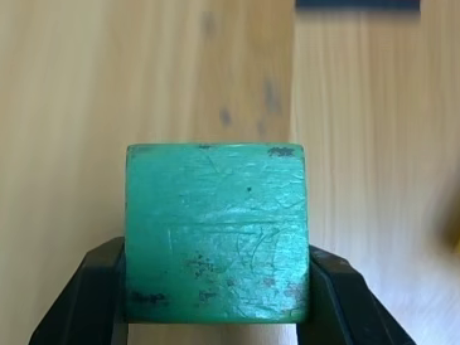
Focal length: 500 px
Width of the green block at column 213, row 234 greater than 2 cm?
Yep
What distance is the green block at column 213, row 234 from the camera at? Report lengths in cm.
10.5 cm
